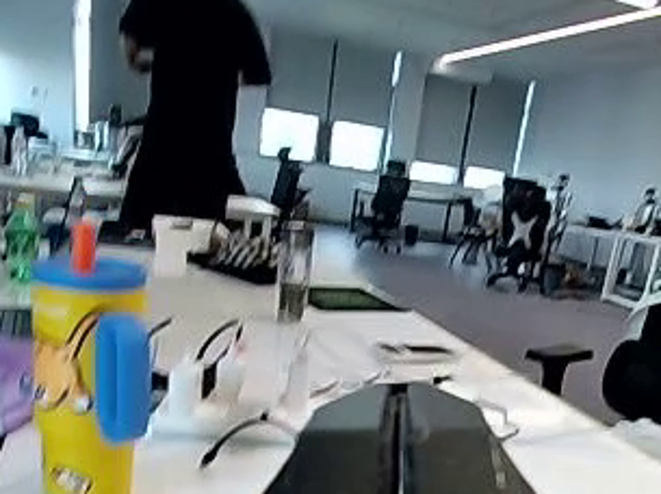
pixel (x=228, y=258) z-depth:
165.8 centimetres
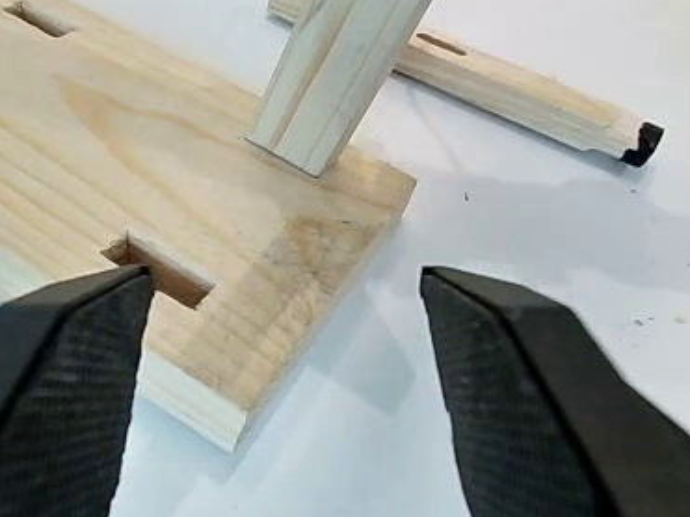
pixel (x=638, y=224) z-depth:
30.2 centimetres
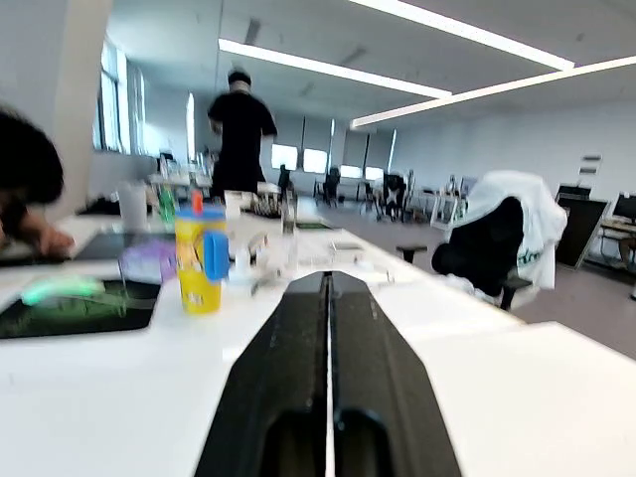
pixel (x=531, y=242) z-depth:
148.2 centimetres
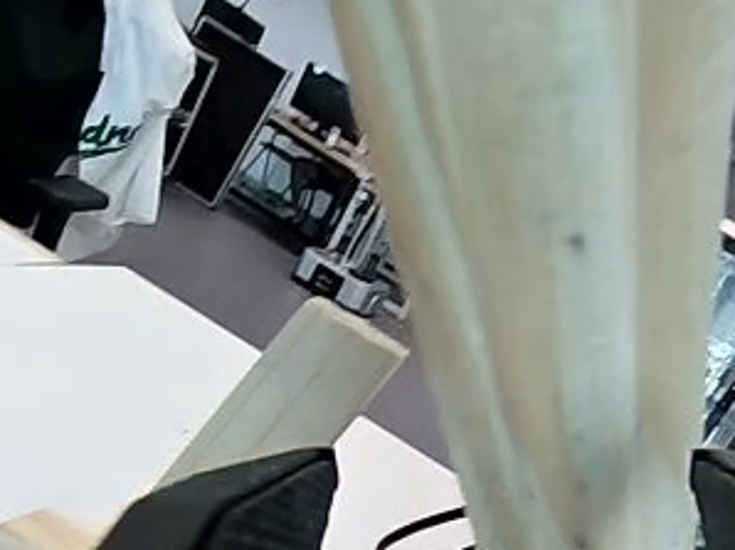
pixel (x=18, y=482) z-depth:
48.3 centimetres
